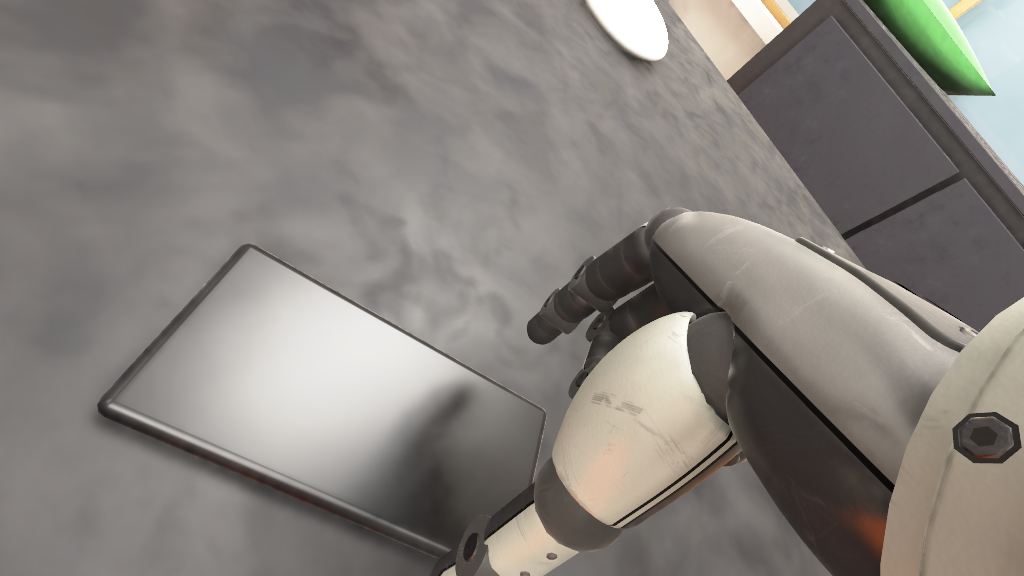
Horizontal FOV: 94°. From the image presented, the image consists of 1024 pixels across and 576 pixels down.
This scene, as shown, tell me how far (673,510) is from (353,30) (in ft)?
1.009

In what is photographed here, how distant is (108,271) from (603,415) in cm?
16.1

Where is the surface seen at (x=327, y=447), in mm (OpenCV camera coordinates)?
(-59, 51, 153)

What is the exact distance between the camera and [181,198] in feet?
0.569

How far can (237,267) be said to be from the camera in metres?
0.165

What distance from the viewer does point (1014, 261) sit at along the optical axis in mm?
1222

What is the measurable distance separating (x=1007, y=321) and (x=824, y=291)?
0.022 meters

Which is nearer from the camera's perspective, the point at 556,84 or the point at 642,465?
the point at 642,465

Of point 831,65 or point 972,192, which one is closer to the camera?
point 972,192

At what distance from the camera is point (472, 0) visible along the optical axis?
0.364 metres

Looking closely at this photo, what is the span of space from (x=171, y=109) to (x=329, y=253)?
0.082 metres

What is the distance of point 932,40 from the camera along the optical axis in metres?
1.412

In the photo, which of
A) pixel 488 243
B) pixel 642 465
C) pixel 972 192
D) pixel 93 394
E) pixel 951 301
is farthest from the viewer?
pixel 951 301

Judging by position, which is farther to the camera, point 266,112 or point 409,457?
point 266,112

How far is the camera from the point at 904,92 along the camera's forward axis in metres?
1.303

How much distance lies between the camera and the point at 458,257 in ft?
0.766

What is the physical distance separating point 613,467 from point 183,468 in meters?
0.128

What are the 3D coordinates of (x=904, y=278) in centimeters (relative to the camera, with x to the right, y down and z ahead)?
(113.8, -2.8, 138.4)

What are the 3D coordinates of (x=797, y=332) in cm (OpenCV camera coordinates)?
(3.7, 0.6, 6.2)

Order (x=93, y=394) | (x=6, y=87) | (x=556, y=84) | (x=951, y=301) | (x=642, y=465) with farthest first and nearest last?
(x=951, y=301)
(x=556, y=84)
(x=6, y=87)
(x=93, y=394)
(x=642, y=465)

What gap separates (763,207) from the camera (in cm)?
49.9

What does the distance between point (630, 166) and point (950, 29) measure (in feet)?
5.559

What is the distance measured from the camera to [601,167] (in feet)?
1.155
